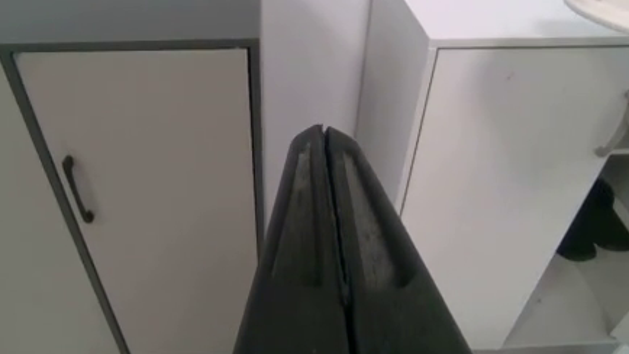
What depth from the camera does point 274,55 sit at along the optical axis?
72.7 cm

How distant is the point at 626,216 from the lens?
0.850 meters

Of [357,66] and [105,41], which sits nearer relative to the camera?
[105,41]

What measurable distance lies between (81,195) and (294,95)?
37.2 centimetres

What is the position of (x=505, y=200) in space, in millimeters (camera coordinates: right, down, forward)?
(237, 29, 605)

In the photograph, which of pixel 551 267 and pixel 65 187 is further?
pixel 551 267

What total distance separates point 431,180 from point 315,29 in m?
0.300

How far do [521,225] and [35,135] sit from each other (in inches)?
23.52

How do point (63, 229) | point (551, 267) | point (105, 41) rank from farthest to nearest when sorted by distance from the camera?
point (551, 267) → point (63, 229) → point (105, 41)

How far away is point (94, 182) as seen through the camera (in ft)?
1.717

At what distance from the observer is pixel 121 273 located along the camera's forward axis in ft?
2.051

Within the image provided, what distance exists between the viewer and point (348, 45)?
0.733m

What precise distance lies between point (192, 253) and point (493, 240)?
0.403 meters

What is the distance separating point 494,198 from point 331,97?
0.314m

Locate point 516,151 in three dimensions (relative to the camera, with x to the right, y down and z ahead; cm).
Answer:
(23.1, -3.0, 55.5)

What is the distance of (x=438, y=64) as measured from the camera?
1.537 ft

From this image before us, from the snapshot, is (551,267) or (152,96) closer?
(152,96)

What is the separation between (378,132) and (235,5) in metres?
0.257

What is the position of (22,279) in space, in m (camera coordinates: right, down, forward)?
(-0.395, 0.138, 0.617)

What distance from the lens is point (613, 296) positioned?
888 millimetres

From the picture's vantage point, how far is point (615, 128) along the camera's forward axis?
21.83 inches

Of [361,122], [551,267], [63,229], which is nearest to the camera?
[63,229]

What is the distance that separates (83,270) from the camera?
623 mm
